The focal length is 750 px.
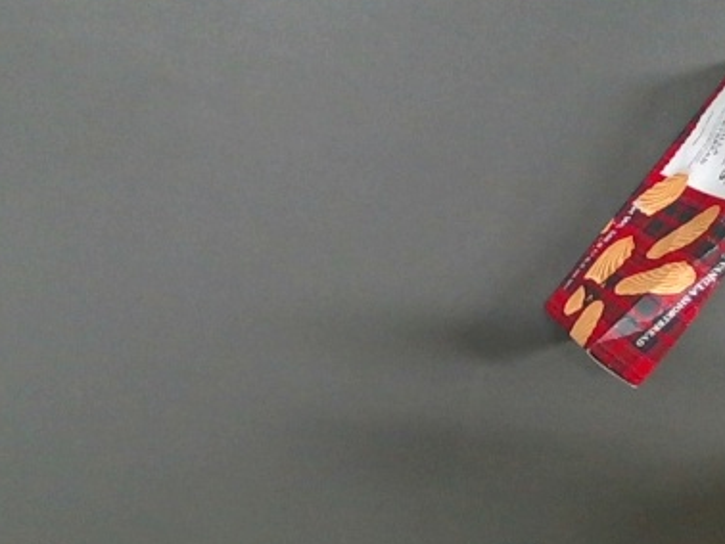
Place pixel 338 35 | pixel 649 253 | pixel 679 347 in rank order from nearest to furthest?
pixel 649 253 < pixel 338 35 < pixel 679 347

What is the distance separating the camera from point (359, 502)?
0.582 metres

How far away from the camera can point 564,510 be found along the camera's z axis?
1.906 ft

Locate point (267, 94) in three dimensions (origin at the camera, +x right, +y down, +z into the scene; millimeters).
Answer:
(-66, -121, 516)

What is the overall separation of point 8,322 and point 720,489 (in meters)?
0.562

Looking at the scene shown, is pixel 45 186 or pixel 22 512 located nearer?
pixel 45 186

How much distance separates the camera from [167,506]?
0.584 m

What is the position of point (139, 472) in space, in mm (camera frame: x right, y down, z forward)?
(-178, 160, 578)

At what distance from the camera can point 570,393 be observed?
0.560 metres

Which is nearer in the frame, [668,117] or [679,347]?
[668,117]

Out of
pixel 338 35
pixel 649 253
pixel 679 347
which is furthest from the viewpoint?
pixel 679 347

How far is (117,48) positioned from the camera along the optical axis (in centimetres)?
50.9

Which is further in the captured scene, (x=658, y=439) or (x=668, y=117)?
(x=658, y=439)

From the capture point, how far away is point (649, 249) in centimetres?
47.7

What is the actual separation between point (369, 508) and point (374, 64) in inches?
13.23

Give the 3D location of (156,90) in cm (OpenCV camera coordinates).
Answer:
(-14.2, -12.4, 51.5)

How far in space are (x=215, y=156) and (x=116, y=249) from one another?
4.01 inches

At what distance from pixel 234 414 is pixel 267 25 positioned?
0.284m

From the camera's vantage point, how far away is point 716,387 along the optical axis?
0.559m

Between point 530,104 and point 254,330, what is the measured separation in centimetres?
25.3

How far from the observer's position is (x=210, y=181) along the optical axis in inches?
20.79

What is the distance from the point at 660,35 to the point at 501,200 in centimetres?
14.7

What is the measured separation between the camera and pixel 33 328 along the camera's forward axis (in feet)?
1.812
